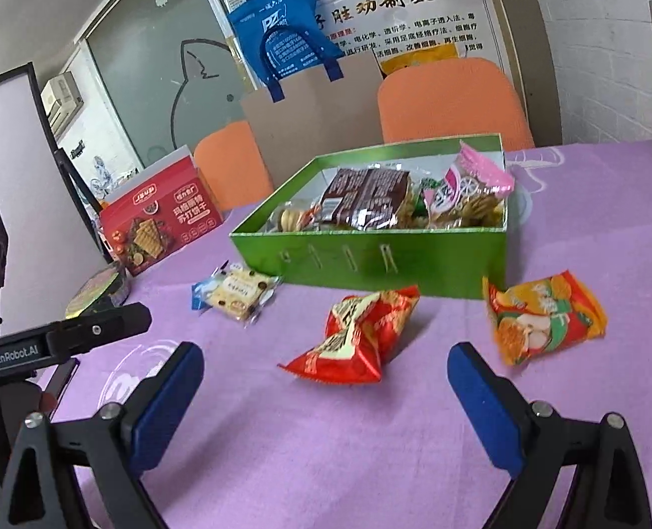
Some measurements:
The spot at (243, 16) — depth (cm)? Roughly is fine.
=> Around 73 cm.
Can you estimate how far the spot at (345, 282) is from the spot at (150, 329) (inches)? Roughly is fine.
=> Approximately 11 in.
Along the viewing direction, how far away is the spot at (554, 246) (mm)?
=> 229 mm, roughly.
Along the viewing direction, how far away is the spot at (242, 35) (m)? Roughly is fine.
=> That's 0.77 m.
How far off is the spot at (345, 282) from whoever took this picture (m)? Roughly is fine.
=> Maybe 0.29 m.
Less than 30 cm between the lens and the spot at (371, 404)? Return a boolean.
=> true
